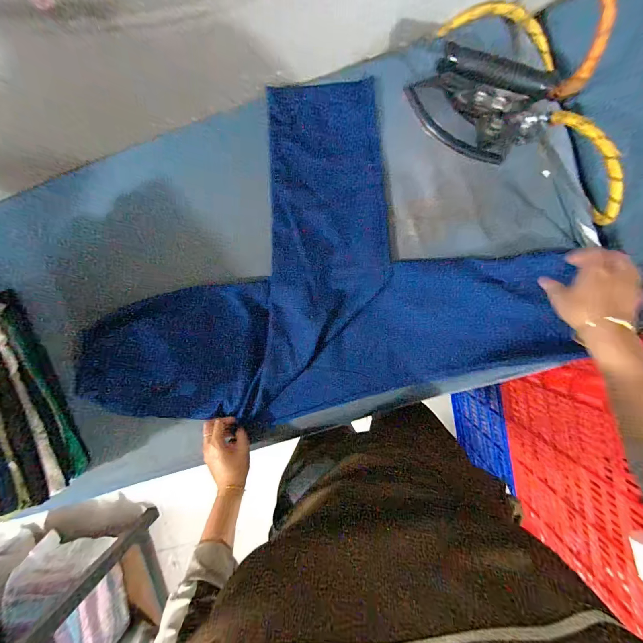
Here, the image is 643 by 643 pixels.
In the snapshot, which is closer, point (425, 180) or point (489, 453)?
point (425, 180)

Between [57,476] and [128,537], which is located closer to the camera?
[57,476]

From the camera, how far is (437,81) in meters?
0.484

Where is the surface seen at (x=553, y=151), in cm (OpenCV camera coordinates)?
(41.1, -30.2, 54.1)

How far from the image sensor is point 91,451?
0.565 metres

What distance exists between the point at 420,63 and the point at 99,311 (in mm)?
745

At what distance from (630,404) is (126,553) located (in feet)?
5.784

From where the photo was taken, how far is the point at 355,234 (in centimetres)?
54.2

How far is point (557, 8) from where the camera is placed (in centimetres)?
53.4

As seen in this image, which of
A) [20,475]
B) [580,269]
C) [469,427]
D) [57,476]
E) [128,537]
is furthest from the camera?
[128,537]

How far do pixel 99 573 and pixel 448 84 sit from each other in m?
1.768

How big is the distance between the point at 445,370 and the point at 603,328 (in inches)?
9.15

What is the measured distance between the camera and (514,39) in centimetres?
50.8

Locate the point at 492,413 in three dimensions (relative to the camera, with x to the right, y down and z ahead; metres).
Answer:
(0.551, 0.296, 0.982)

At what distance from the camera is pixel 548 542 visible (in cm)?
76.5

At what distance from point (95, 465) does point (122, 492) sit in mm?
1293

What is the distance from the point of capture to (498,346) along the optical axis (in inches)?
19.67

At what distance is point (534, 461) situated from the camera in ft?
2.554

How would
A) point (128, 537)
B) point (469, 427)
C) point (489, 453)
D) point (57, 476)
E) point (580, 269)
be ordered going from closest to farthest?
point (580, 269) → point (57, 476) → point (489, 453) → point (469, 427) → point (128, 537)

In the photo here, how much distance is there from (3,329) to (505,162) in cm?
91.1

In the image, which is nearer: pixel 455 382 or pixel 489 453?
pixel 455 382

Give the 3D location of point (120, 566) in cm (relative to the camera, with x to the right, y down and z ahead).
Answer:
(-83.4, 101.6, 126.9)

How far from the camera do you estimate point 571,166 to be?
535mm
